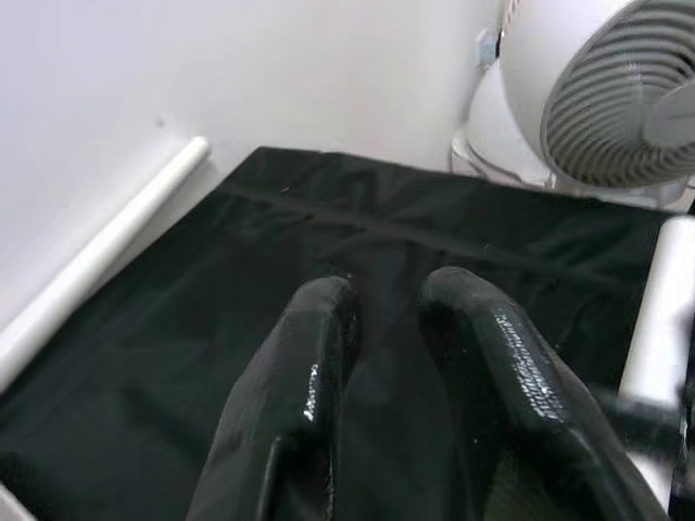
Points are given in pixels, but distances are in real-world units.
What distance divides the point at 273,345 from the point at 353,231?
1.484ft

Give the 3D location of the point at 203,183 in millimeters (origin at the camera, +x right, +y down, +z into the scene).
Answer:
(-192, -99, 572)

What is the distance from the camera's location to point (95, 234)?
468 mm

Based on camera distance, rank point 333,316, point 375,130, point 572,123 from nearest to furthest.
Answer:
point 333,316 → point 572,123 → point 375,130

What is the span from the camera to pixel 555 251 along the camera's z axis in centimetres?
41.7

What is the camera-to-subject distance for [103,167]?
47.0 cm

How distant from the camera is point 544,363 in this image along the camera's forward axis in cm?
6.2

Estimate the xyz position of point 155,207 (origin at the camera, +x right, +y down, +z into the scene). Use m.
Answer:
(-0.231, -0.061, 0.518)

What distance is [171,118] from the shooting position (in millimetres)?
526

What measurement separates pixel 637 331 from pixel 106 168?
0.51 metres

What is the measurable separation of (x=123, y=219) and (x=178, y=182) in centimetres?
8.3

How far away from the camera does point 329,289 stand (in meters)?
0.08

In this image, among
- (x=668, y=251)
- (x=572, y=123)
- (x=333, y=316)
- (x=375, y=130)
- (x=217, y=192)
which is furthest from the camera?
(x=375, y=130)

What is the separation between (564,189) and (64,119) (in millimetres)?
555

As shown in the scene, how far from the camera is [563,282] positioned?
38.8 cm

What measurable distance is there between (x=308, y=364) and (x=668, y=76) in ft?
1.55

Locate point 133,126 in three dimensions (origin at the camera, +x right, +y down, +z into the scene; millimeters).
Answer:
(-245, -150, 490)

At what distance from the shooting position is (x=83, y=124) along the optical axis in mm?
447

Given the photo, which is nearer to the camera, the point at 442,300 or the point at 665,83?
the point at 442,300

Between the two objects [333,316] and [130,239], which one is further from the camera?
[130,239]

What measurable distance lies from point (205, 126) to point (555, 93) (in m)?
0.41

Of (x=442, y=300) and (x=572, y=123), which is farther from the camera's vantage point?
(x=572, y=123)

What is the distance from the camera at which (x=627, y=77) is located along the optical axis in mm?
393
